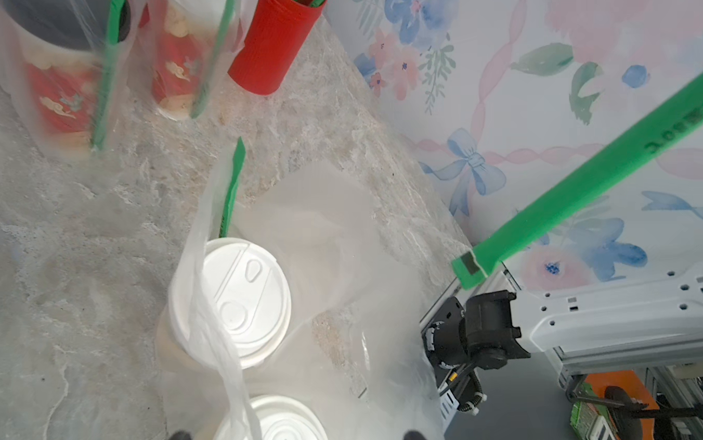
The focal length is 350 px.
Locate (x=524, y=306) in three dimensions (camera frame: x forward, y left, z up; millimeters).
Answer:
(479, -218, -107)

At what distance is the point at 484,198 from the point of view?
0.786 meters

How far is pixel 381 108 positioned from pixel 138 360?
63.7cm

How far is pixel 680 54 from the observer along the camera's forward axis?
0.566 metres

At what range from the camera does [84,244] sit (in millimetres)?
332

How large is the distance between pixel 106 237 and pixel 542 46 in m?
0.708

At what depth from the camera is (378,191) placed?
66.1cm

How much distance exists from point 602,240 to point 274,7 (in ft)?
2.184

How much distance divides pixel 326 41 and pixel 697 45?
564 mm

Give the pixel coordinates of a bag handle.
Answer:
(228, 360)

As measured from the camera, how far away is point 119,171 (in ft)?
1.264

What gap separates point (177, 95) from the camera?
42.2 cm

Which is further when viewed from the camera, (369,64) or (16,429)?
(369,64)

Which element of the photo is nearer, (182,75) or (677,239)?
(182,75)

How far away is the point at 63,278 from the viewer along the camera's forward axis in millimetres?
309

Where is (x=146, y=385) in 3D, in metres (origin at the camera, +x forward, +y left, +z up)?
(0.317, 0.207, -0.156)

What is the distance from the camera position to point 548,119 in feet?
2.216

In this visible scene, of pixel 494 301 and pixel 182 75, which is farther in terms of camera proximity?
pixel 494 301
